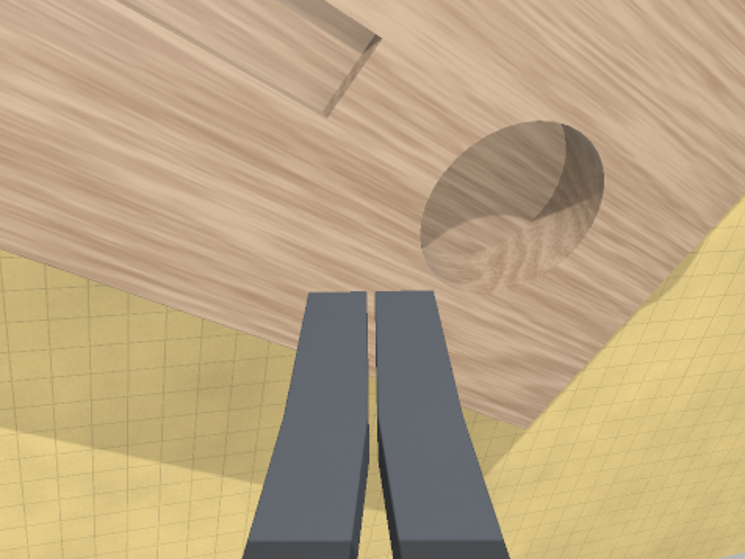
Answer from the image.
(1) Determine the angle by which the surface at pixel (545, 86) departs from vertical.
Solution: approx. 90 deg
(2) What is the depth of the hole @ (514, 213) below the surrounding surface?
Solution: approx. 2 centimetres
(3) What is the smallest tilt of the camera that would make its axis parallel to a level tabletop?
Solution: approx. 48 deg
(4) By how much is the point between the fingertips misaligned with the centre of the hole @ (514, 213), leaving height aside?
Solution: approx. 6 centimetres
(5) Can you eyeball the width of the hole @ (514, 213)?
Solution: approx. 5 centimetres
